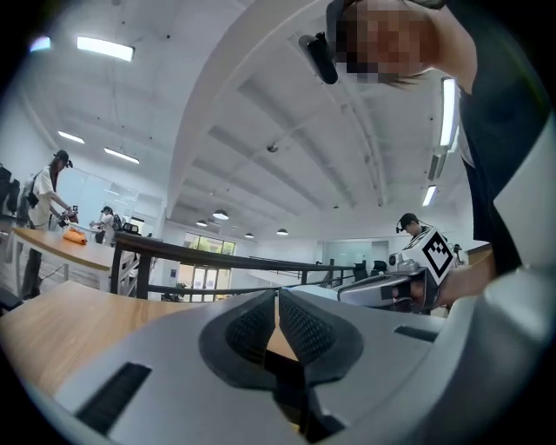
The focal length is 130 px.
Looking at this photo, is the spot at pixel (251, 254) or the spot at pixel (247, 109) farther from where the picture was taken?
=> spot at pixel (251, 254)
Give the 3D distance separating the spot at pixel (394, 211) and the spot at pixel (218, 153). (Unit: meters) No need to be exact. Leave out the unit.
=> 7.0
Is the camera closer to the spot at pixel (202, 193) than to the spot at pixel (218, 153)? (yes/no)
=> no
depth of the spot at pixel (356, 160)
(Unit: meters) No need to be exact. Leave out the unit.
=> 3.1
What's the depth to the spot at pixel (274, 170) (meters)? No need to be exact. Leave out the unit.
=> 4.1
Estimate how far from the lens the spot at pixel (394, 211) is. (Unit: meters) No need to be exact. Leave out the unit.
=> 4.4
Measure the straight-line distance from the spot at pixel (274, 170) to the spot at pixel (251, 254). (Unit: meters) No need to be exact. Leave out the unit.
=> 5.9
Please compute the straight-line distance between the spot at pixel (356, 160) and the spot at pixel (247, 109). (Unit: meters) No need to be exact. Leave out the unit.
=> 3.1
